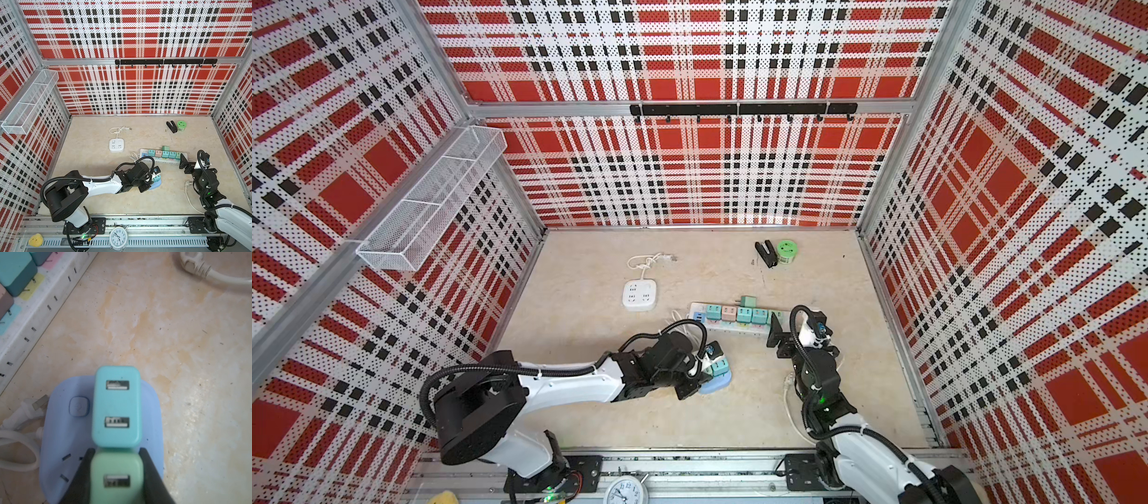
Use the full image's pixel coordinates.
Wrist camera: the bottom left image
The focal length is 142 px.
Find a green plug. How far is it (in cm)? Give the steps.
Position in the image: (116, 477)
Edge pixels: (90, 476), (143, 476)
Size in pixels = 143 - 90 = 53 px
True size ≈ 2.5 cm
Distance from the camera = focal length · true size / size in pixels = 142 · 2.5 / 53 = 6.7 cm
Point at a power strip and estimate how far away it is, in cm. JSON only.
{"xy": [34, 313], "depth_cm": 14.7}
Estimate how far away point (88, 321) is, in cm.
17.3
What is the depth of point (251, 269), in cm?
18.0
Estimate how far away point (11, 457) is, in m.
0.14
